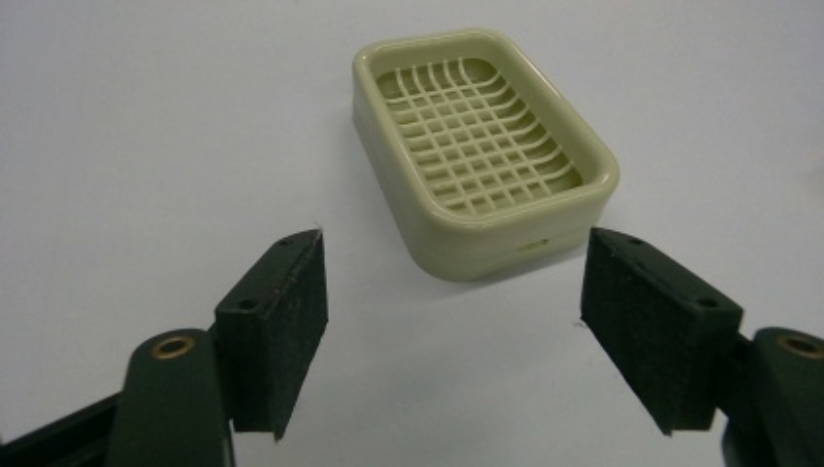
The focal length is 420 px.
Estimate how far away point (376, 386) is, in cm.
14.3
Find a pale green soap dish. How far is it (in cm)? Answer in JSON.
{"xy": [496, 166], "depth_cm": 18.6}
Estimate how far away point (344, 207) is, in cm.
18.7
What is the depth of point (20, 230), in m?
0.17
